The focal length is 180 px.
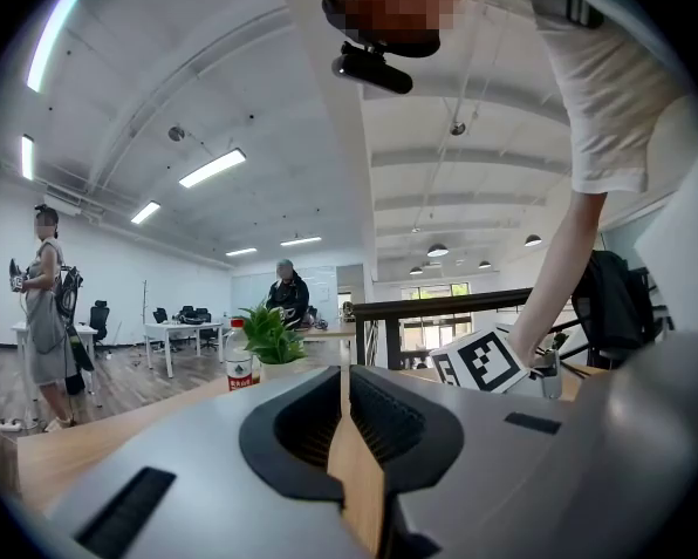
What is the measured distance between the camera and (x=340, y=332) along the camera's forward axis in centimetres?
189.2

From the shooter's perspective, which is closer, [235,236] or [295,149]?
[295,149]

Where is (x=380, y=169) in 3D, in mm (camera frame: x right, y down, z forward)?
(673, -2364, 3429)

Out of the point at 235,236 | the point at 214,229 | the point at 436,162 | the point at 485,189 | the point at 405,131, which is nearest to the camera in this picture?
the point at 405,131

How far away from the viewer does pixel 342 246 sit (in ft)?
20.276

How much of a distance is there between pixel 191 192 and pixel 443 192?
6413 millimetres

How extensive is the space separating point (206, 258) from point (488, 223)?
990.2 centimetres

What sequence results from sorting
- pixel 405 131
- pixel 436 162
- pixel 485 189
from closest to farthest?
pixel 405 131 < pixel 436 162 < pixel 485 189

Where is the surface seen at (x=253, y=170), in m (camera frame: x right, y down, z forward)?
(-1.965, -2.273, 3.068)

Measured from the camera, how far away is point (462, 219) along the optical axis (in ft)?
17.179

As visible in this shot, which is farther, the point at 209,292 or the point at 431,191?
the point at 209,292

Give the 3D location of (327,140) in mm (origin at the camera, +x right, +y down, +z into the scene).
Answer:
(-367, -2450, 2631)

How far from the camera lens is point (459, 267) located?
20.499 ft

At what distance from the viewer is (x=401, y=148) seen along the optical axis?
2896 millimetres

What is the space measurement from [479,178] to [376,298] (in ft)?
16.470

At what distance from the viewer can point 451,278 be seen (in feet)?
20.562

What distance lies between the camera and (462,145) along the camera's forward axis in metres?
2.543

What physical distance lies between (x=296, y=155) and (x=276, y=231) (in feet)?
11.358

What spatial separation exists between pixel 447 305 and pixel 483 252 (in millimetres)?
7364

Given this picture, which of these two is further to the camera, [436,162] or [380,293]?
[380,293]

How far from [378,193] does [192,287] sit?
6591 millimetres

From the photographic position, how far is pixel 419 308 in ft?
2.764

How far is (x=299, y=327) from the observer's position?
2098 mm
